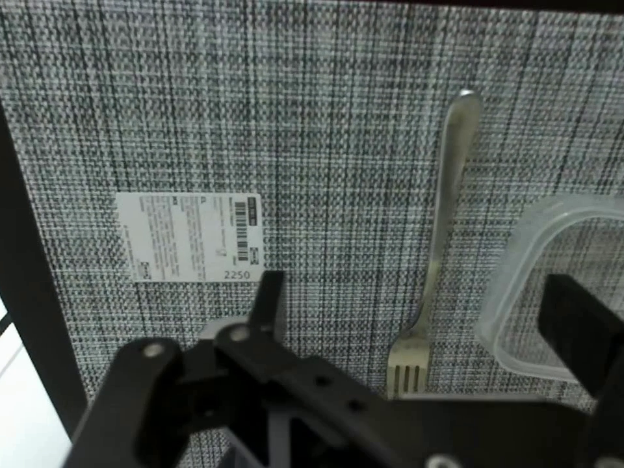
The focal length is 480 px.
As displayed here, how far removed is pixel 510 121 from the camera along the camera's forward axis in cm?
19.2

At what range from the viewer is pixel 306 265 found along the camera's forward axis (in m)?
0.221

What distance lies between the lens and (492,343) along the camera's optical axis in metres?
0.215

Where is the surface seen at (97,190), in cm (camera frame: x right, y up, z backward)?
(-8.9, 1.8, -20.0)

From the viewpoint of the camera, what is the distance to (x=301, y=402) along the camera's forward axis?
0.086 metres

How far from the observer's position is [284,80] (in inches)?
7.14

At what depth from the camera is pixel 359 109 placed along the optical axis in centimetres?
18.8

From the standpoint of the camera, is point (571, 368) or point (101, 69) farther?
point (101, 69)

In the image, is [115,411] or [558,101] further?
[558,101]

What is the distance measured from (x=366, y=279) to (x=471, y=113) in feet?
0.289

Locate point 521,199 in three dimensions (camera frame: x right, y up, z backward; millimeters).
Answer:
(93, 15, -209)

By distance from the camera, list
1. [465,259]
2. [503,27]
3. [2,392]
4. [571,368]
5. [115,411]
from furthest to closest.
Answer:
[2,392] > [465,259] > [503,27] > [571,368] > [115,411]

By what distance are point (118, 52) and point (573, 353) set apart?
0.182 meters

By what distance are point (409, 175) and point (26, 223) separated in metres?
0.165

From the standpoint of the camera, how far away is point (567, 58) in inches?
7.08

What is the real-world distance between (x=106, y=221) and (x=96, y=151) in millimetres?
32

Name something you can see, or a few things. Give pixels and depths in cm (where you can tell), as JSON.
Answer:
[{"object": "clear square container", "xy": [516, 259]}, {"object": "white label", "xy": [190, 238], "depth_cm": 21.2}, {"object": "silver fork", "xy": [442, 201], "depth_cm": 20.3}]

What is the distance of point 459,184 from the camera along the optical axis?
0.203 metres
